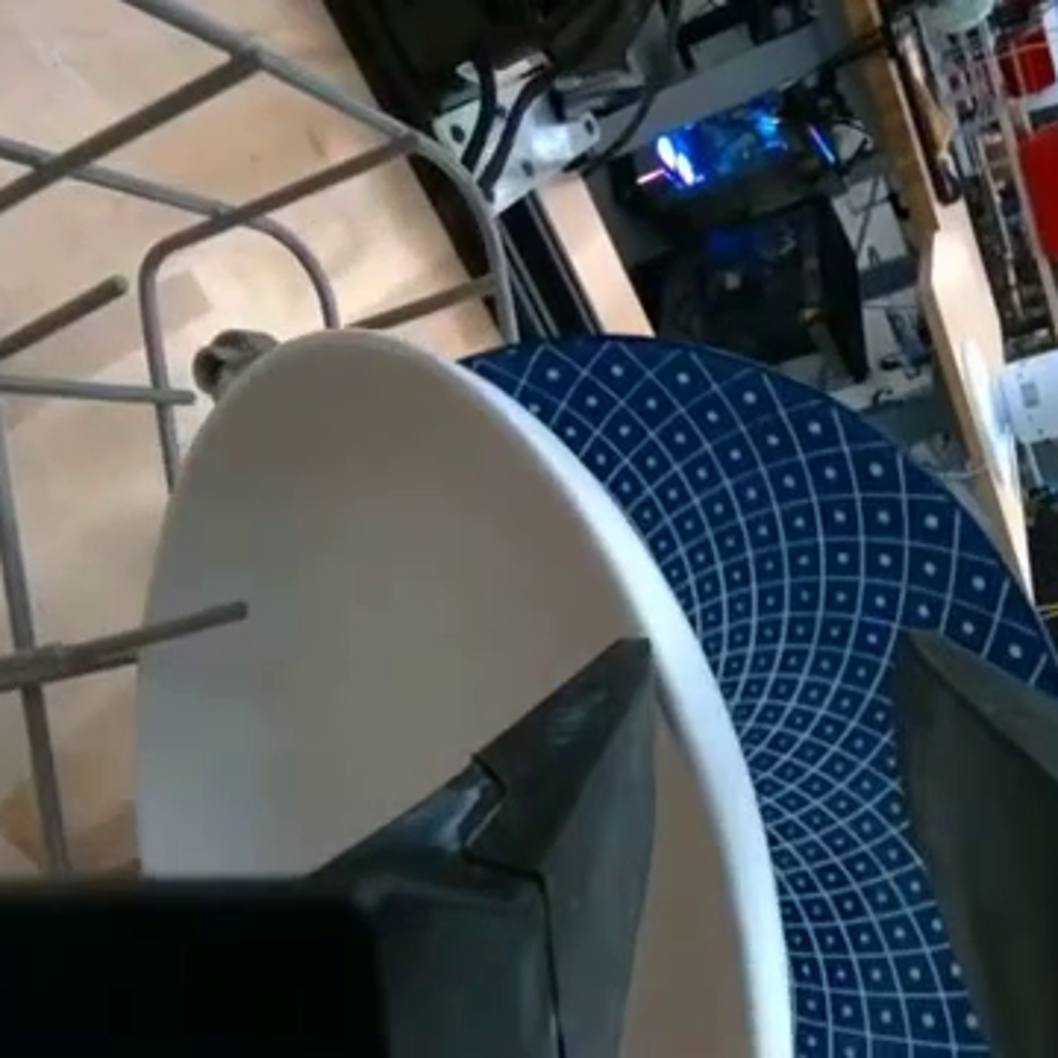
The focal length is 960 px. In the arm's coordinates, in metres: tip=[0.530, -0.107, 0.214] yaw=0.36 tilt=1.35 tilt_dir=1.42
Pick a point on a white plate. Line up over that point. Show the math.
White plate: pixel (389, 512)
Going straight down, the gripper lands at: (689, 698)
Offset right in the image ≈ 0.009 m (measured in the arm's xy plane; from this camera angle, the point appears left of the landing spot)
Offset up in the image ≈ 0.055 m
Image right, in the arm's axes = (cos(yaw), sin(yaw)) = (cos(0.36), sin(0.36)) = (0.936, 0.352)
Image up, in the arm's axes = (-sin(yaw), cos(yaw)) = (-0.352, 0.936)
Move = offset right × image right + offset up × image up = 0.009 × (0.936, 0.352) + 0.055 × (-0.352, 0.936) = (-0.011, 0.055) m
New position = tip + move = (0.530, -0.107) + (-0.011, 0.055) = (0.519, -0.052) m
Length of the move = √((-0.011)² + 0.055²) = 0.056 m
Lined up before moving (within 0.02 m)? 0.056 ≥ 0.02, so no
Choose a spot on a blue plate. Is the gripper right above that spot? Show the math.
Blue plate: pixel (827, 553)
Going straight down, the gripper lands at: (689, 698)
Offset right in the image ≈ 0.070 m
Offset up in the image ≈ 0.068 m
Image right, in the arm's axes = (cos(yaw), sin(yaw)) = (cos(0.36), sin(0.36)) = (0.936, 0.352)
Image up, in the arm's axes = (-sin(yaw), cos(yaw)) = (-0.352, 0.936)
Move = offset right × image right + offset up × image up = 0.070 × (0.936, 0.352) + 0.068 × (-0.352, 0.936) = (0.042, 0.088) m
New position = tip + move = (0.530, -0.107) + (0.042, 0.088) = (0.572, -0.019) m
Length of the move = √(0.042² + 0.088²) = 0.098 m
Lined up (within 0.02 m)? 0.098 ≥ 0.02, so no
